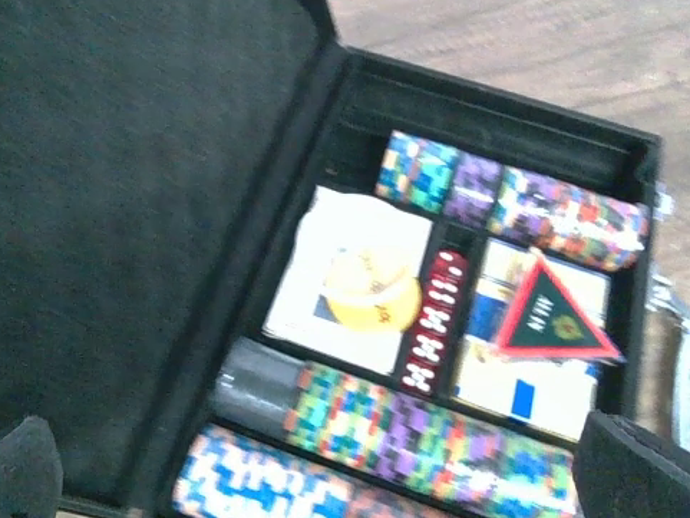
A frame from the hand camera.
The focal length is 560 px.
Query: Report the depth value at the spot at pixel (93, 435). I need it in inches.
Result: 9 inches
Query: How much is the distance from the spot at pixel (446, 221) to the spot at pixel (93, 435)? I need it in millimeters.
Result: 208 millimeters
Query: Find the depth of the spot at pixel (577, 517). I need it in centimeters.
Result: 25 centimeters
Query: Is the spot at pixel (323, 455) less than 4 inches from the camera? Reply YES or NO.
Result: NO
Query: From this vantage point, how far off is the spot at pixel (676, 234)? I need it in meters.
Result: 0.36 meters
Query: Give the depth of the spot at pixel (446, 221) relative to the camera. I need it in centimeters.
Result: 32 centimeters
